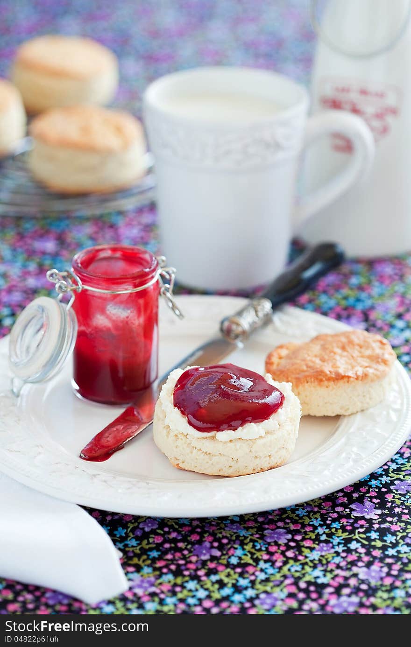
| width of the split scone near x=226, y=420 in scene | 5.7 centimeters |
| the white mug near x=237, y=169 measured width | 11.7 centimeters |
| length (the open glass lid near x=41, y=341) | 4.4 centimeters |
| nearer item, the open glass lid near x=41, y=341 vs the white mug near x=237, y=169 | the open glass lid |
